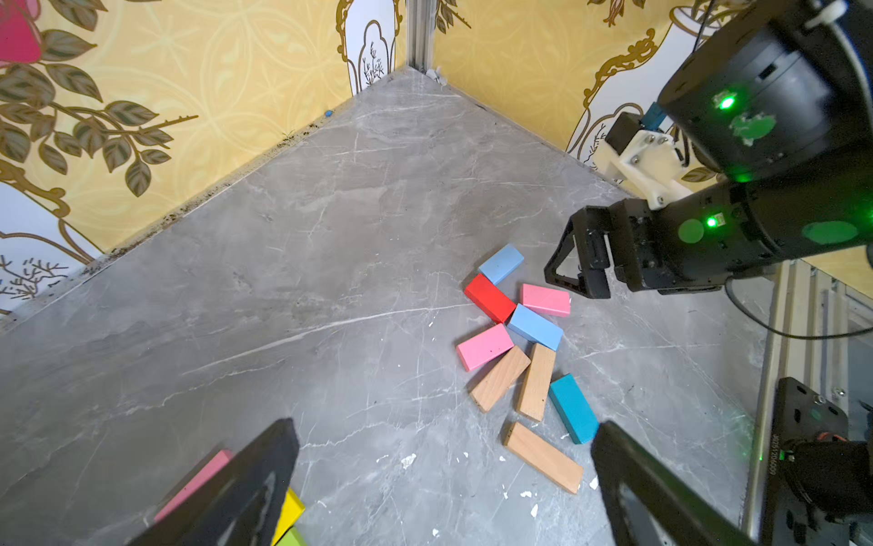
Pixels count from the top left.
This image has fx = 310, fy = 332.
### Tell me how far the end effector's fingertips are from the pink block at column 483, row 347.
roughly 257 millimeters

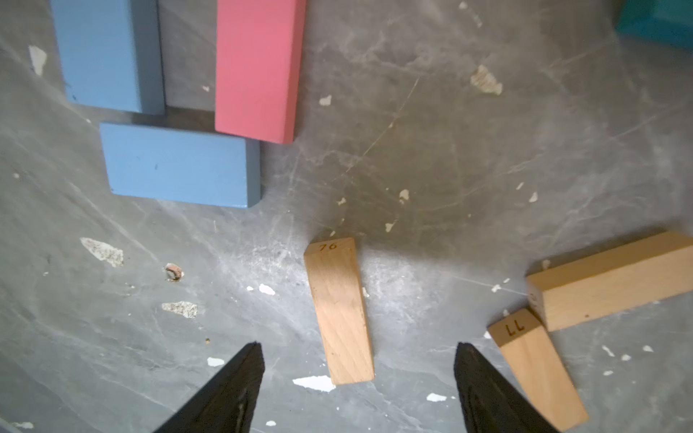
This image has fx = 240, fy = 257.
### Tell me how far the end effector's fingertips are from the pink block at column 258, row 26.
roughly 123 millimeters

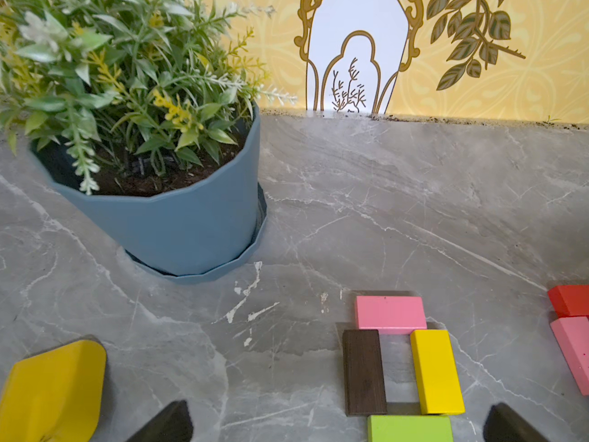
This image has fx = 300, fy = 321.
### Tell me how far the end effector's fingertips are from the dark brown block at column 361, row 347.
roughly 155 millimeters

